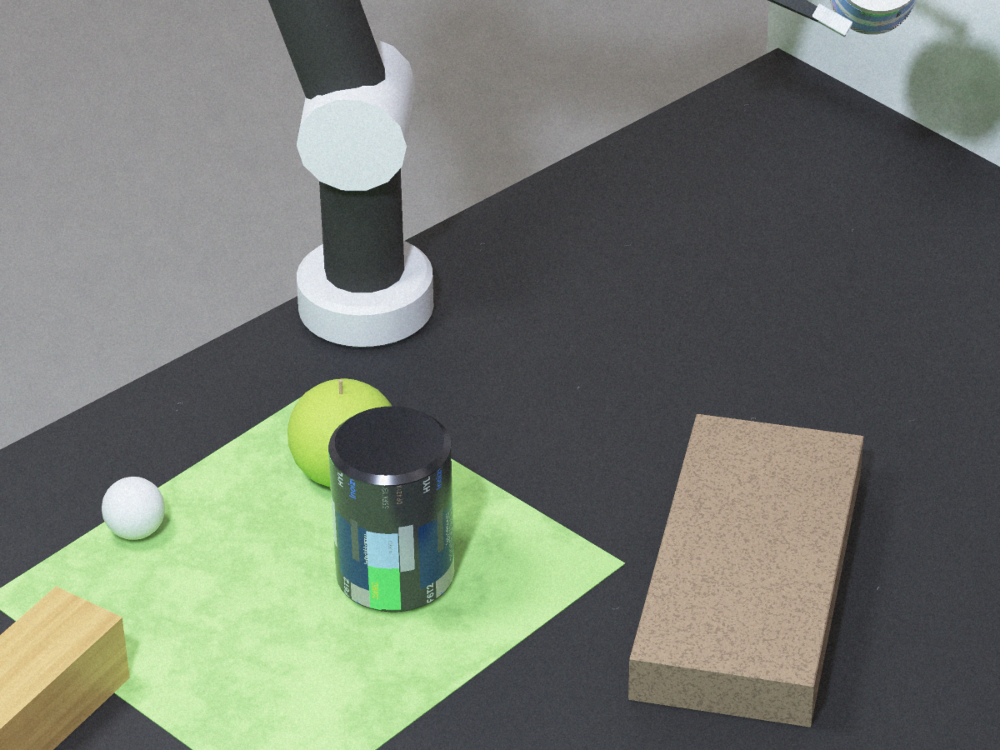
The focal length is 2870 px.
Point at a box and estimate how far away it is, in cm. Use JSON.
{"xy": [747, 571], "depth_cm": 174.7}
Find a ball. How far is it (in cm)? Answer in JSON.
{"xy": [132, 507], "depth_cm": 180.0}
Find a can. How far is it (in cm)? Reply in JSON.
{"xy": [392, 508], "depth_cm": 171.4}
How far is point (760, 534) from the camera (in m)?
1.773
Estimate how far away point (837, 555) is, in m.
1.757
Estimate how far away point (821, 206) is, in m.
2.111
